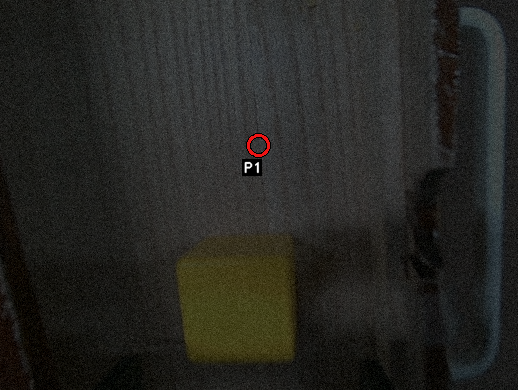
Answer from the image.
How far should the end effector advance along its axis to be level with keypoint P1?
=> 4.6 cm
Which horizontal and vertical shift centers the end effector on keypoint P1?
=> right by 0.1 cm and up by 10.2 cm
